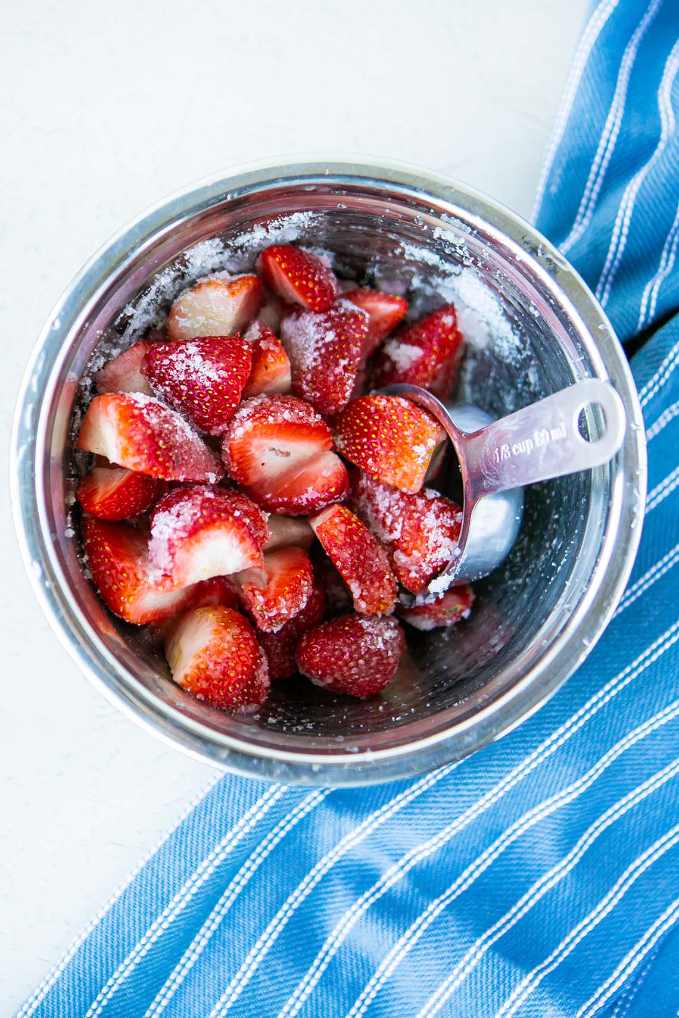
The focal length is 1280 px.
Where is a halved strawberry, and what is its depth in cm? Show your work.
Position in the image: (146, 439)
Opposite edges: (86, 414), (223, 470)
Span in the image = sqrt((223 - 86)^2 + (470 - 414)^2) = 148 px
Real span ≈ 4.4 cm
Distance = focal length * real span / span in the image = 1280 * 4.4 / 148 = 38.1 cm
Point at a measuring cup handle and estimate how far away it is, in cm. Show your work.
Position in the image: (544, 440)
Opposite edges: (469, 472), (623, 405)
Span in the image = sqrt((623 - 469)^2 + (472 - 405)^2) = 168 px
Real span ≈ 4.8 cm
Distance = focal length * real span / span in the image = 1280 * 4.8 / 168 = 36.6 cm
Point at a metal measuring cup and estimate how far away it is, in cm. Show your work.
Position in the image: (514, 462)
Opposite edges: (429, 586), (598, 378)
Span in the image = sqrt((598 - 429)^2 + (586 - 378)^2) = 268 px
Real span ≈ 8.1 cm
Distance = focal length * real span / span in the image = 1280 * 8.1 / 268 = 38.7 cm
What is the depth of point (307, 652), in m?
0.409
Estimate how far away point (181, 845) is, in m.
0.448
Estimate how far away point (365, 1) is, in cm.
47.3
